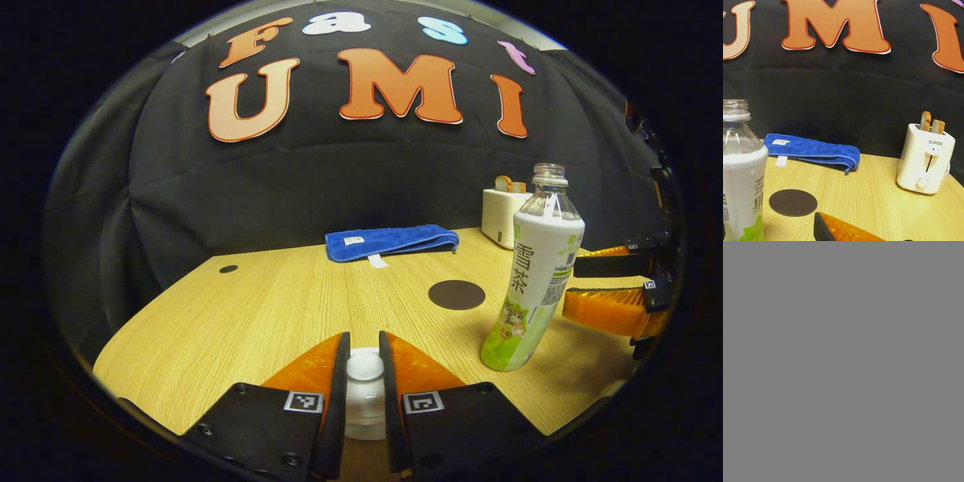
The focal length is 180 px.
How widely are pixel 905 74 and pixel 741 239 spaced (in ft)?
1.852

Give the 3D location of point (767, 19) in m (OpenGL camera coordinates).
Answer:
(-0.214, 0.416, -0.491)

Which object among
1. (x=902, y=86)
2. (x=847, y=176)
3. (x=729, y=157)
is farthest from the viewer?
(x=902, y=86)

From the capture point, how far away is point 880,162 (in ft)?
1.818

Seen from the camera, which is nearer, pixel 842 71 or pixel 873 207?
pixel 873 207

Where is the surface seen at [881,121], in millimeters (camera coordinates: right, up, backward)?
(122, -2, -556)

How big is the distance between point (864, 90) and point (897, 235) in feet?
1.406

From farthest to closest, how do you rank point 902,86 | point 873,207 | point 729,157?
1. point 902,86
2. point 873,207
3. point 729,157

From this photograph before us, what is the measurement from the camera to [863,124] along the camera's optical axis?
1.845 feet

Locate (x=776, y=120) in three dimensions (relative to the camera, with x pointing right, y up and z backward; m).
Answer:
(-0.233, 0.003, -0.580)

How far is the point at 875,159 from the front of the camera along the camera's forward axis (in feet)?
1.850

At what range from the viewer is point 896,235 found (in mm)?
233

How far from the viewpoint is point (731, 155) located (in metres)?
0.100

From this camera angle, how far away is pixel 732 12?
49.1 centimetres

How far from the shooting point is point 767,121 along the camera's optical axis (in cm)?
58.5

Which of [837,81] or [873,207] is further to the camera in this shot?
[837,81]

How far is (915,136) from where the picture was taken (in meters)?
0.370

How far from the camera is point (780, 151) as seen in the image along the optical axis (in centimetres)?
49.0

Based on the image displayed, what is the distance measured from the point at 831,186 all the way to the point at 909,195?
0.195 meters

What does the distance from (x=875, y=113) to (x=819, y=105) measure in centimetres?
17.7

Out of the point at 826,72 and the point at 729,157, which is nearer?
the point at 729,157

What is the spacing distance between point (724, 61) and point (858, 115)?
1.781 feet

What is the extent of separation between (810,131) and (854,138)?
14.7 cm
